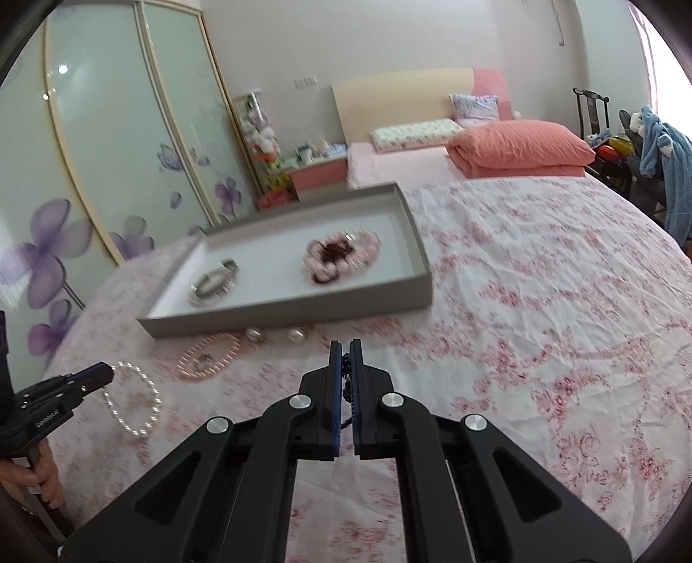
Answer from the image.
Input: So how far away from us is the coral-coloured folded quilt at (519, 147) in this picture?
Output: The estimated depth of the coral-coloured folded quilt at (519, 147) from the camera is 0.855 metres.
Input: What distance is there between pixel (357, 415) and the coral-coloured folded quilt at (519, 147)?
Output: Straight-line distance, pixel (357, 415) to the coral-coloured folded quilt at (519, 147): 1.237 metres.
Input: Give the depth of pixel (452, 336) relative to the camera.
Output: The photo places pixel (452, 336) at a depth of 0.183 metres.
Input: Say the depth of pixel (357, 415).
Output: Along the camera's viewing axis, pixel (357, 415) is 0.076 metres out.
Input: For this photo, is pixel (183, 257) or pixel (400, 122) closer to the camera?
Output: Looking at pixel (183, 257) and pixel (400, 122), what sits nearer the lens is pixel (183, 257).
